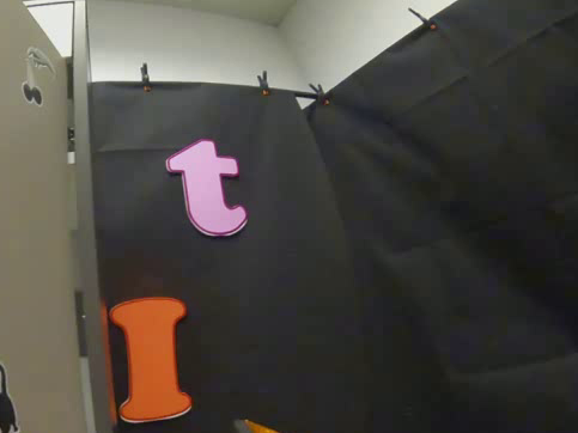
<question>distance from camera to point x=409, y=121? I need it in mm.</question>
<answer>About 905 millimetres.</answer>
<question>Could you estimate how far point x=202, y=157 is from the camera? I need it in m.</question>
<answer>It's roughly 0.982 metres from the lens.</answer>
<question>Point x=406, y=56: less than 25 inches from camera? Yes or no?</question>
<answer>No</answer>
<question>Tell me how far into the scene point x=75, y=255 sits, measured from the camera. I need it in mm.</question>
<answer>The depth is 294 millimetres.</answer>
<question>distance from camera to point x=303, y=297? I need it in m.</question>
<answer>Point x=303, y=297 sits about 0.943 metres away.</answer>
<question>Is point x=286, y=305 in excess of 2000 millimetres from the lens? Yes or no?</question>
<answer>No</answer>
